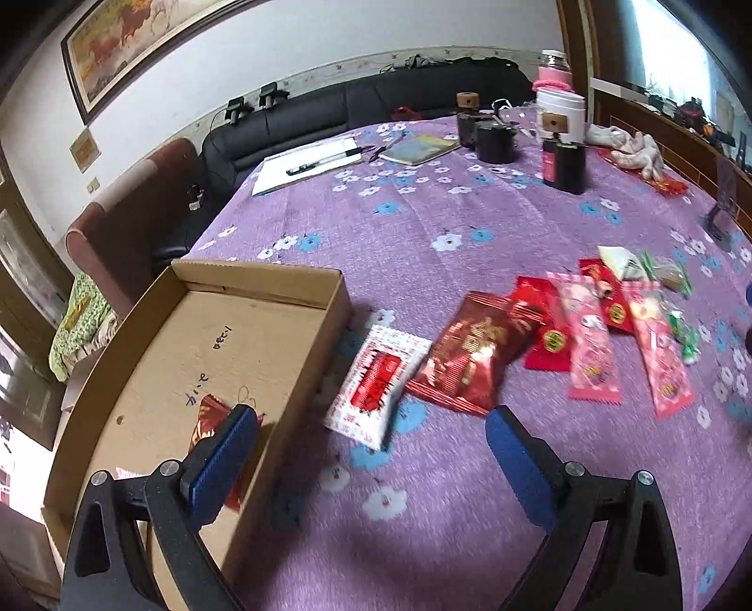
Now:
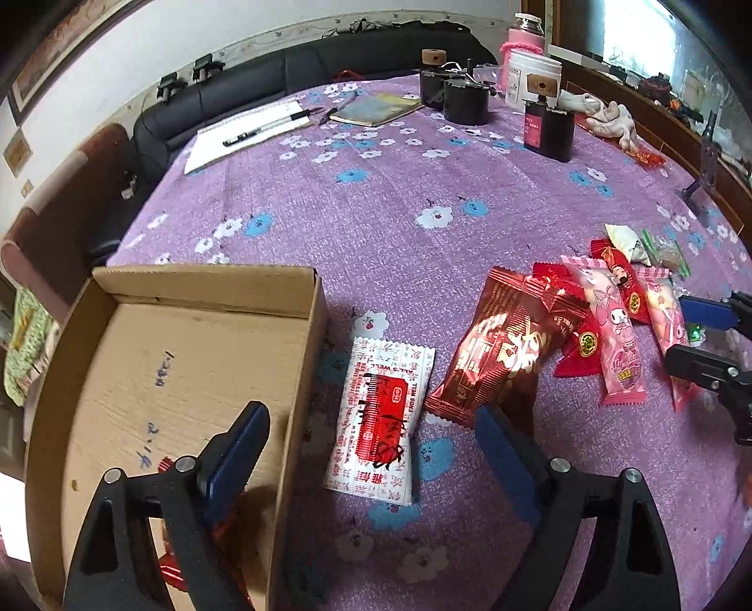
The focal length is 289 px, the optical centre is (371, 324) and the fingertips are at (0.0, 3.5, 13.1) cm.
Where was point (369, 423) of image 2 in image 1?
[365, 381]
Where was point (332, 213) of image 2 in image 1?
[367, 237]
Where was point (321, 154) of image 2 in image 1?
[366, 188]
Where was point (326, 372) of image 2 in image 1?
[344, 347]
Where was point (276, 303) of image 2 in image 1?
[311, 296]
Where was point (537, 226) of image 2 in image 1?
[534, 250]
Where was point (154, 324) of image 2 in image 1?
[218, 307]
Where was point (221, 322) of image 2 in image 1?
[270, 309]
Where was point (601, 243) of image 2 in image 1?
[591, 261]
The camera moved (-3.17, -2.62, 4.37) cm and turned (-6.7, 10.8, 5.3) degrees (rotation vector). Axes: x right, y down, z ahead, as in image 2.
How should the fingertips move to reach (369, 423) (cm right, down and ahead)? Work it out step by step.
Same point in image 1: (365, 381)
Lens distortion: small
Corrected for the turn = (365, 381) rotated by (6.7, -10.8, -5.3) degrees = (314, 350)
Shift in y = 350 - 423 = -73 px
Pixels from centre = 350 - 324 = 26 px
Depth = (focal length * move down - pixels from centre * move ahead) / shift = (289 * (-2.62) - 26 * 4.37) / (-73) = (-757.18 - 113.62) / (-73) = -870.8 / (-73) = 11.9 cm
Right of the camera ≈ -0.1 cm
Down from the camera ≈ 4.3 cm
From the fingertips = (right, down, depth) - fingertips = (-0.1, 4.3, 11.9) - (0.0, 3.5, 13.1) = (-0.1, 0.8, -1.2) cm
Between the fingers? yes
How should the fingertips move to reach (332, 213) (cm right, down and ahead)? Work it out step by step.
Same point in image 1: (367, 237)
Lens distortion: small
Corrected for the turn = (367, 237) rotated by (6.7, -10.8, -5.3) degrees = (300, 199)
Shift in x = 300 - 332 = -32 px
Pixels from centre = 300 - 371 = -71 px
Depth = (focal length * move right - pixels from centre * move ahead) / shift = (289 * (-3.17) - (-71) * 4.37) / (-32) = (-916.13 - (-310.27)) / (-32) = -605.86 / (-32) = 18.9 cm
Right of the camera ≈ -2.7 cm
Down from the camera ≈ -7.7 cm
From the fingertips = (right, down, depth) - fingertips = (-2.7, -7.7, 18.9) - (0.0, 3.5, 13.1) = (-2.7, -11.2, 5.8) cm
Between the fingers? no
